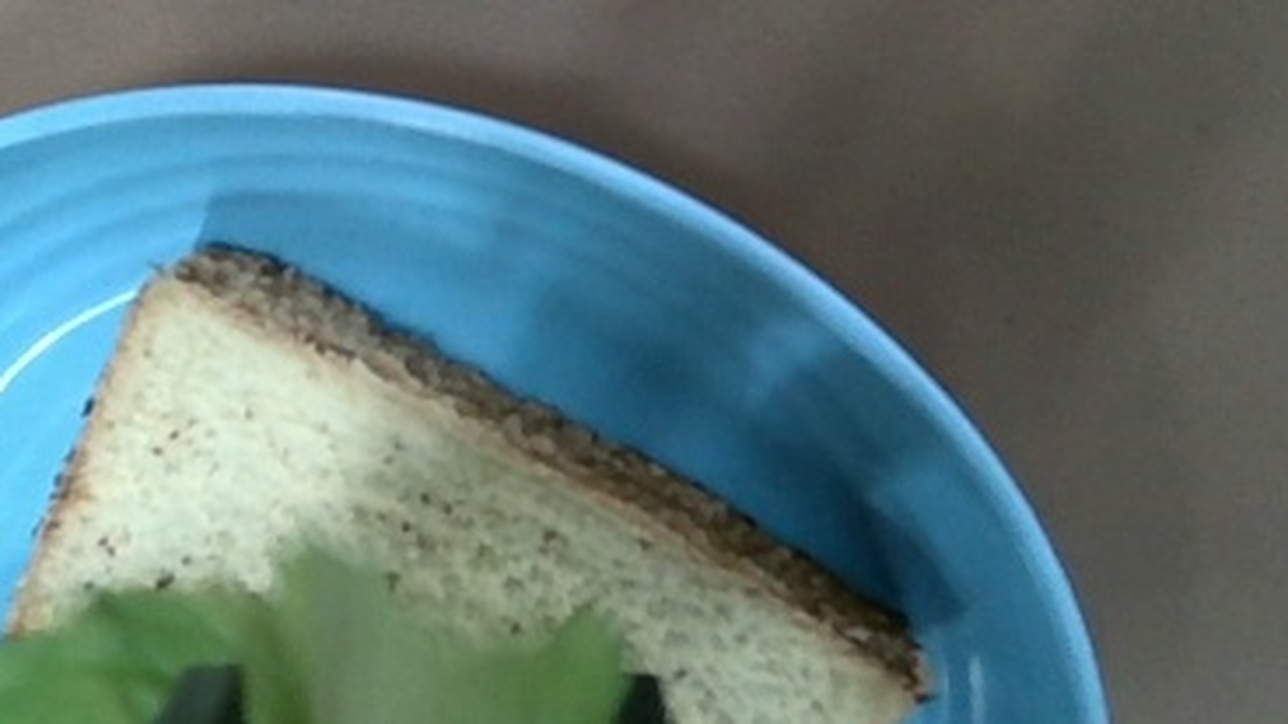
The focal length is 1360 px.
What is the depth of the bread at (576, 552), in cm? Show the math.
Physical size ≈ 10.9 cm
Opposite edges: (85, 430), (907, 635)
Size in the image = √((907 − 85)² + (635 − 430)²) = 847 px
Depth = focal length × physical size / size in the image = 1360 × 10.9 / 847 = 17.5 cm
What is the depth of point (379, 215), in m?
0.17
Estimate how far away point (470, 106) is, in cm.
16.9
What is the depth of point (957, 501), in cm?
15.8
